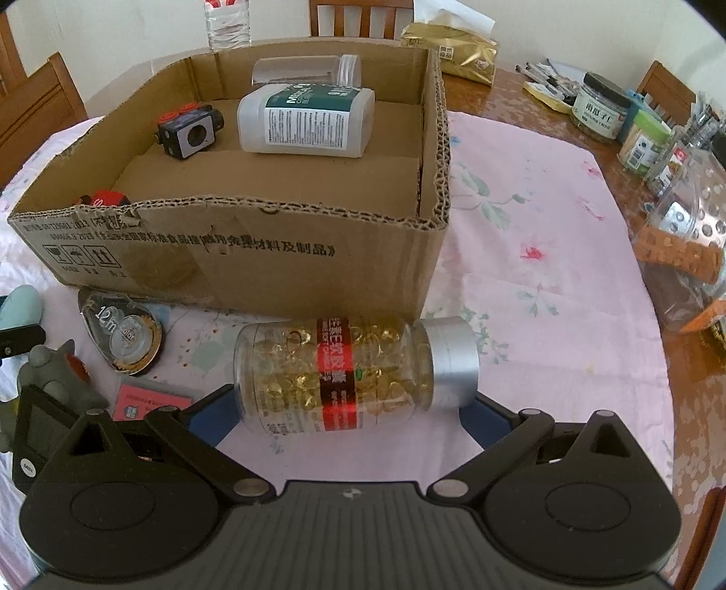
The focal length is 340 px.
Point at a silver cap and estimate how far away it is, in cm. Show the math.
Position in the image: (452, 341)
Edge pixels: (444, 317), (459, 407)
Apparent size = sqrt((459 - 444)^2 + (407 - 317)^2) = 91 px
Real size ≈ 3.5 cm
Distance = focal length * real size / apparent size = 340 * 3.5 / 91 = 13.1 cm
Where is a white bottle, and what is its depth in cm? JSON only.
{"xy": [316, 120], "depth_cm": 18.0}
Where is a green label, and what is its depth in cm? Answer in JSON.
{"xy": [321, 97], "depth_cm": 17.9}
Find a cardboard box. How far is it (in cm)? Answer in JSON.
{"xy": [225, 228], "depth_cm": 11.1}
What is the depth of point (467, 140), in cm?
26.1
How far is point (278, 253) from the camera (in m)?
0.118
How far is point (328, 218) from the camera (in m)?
0.101
